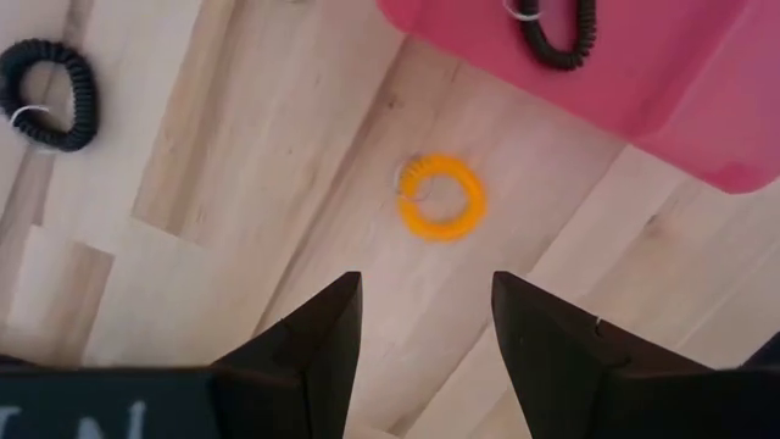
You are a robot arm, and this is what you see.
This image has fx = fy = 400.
Verify: TCP axis passes within 5 cm of the orange spring keychain at pixel <444, 199>. Return a boolean.
True
Left or right: which way must the jaws travel to line up with the black keychain at pixel <50, 94>?
left
I'd like to know the vertical offset, gripper frame, from my fingers' line to the black keychain at pixel <50, 94>. Report lengths in centimetres.
4.9 up
How far is it, along the gripper's heading, from the fingertips to the orange spring keychain at pixel <444, 199> (centimetres)?
12.6
How far ahead of your fingertips is the black keychain at pixel <50, 94>, counting only the way the gripper faces (centimetres)?
11.2
